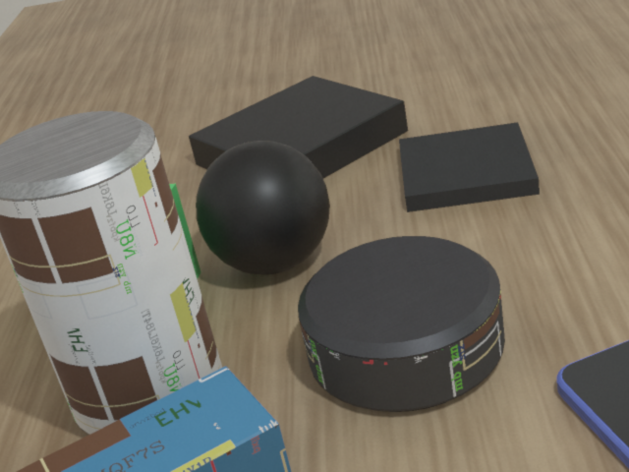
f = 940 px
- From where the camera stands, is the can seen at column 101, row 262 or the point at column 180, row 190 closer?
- The can seen at column 101, row 262.
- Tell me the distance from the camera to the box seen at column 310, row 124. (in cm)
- 57.8 cm.
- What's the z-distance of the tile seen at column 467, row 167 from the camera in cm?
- 52.1 cm.
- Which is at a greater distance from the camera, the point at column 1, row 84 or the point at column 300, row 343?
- The point at column 1, row 84.
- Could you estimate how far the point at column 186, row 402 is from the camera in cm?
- 35.5 cm.
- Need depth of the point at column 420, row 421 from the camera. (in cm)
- 37.1 cm.
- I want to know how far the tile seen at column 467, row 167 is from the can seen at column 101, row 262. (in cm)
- 24.5 cm.
